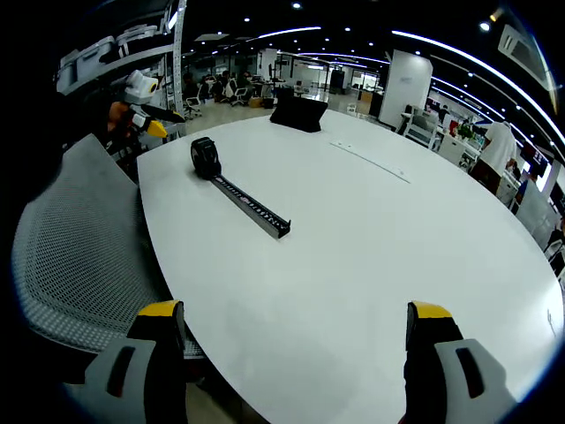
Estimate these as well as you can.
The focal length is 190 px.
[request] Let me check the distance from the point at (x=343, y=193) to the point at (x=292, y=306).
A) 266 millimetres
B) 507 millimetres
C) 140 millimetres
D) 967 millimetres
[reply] A
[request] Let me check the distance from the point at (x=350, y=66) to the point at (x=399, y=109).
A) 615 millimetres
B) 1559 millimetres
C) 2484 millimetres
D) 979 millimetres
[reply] C
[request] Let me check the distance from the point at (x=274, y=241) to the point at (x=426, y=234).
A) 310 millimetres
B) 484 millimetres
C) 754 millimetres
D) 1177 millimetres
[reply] A
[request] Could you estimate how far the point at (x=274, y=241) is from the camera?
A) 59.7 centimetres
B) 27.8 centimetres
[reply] B
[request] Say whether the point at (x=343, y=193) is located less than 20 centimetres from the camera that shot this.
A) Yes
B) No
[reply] B
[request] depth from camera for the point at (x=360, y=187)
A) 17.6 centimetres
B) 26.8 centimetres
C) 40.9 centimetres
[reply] C
